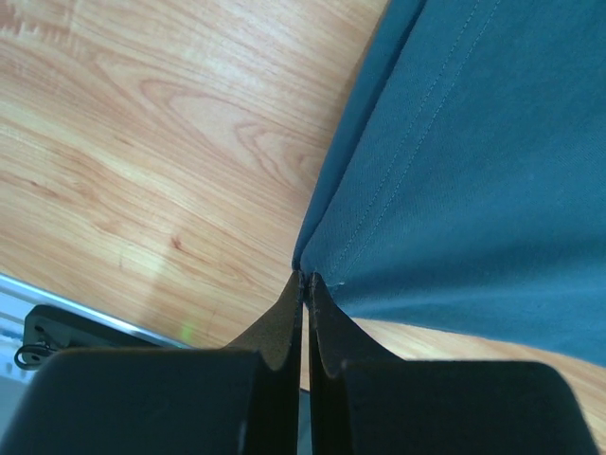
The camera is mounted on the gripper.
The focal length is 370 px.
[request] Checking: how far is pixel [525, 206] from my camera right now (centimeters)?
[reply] 17.0 centimetres.
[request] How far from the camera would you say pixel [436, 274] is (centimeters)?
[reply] 19.0 centimetres.
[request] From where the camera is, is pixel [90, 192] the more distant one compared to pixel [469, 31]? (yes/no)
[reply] Yes.
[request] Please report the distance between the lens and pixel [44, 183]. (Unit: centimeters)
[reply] 18.9 centimetres.
